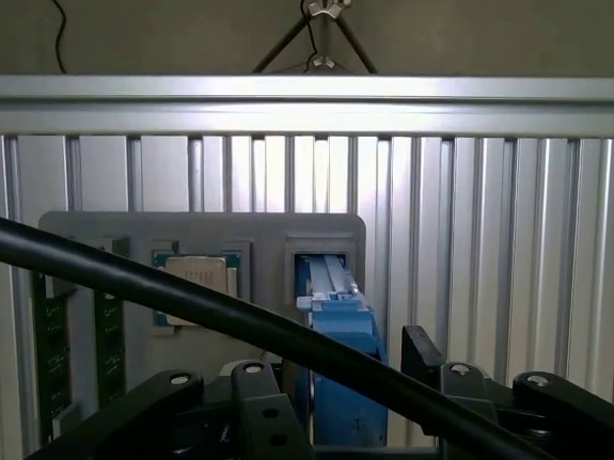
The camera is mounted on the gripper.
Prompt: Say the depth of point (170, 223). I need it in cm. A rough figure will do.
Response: The depth is 26 centimetres.

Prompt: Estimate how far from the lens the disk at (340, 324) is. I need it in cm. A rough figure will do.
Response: The disk at (340, 324) sits about 11 centimetres away.

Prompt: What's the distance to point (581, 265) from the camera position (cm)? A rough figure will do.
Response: Around 27 centimetres.

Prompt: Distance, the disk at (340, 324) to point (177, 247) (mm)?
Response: Roughly 175 millimetres in a straight line.

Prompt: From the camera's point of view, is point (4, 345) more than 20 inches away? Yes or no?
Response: No

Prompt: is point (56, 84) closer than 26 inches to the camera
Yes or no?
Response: Yes

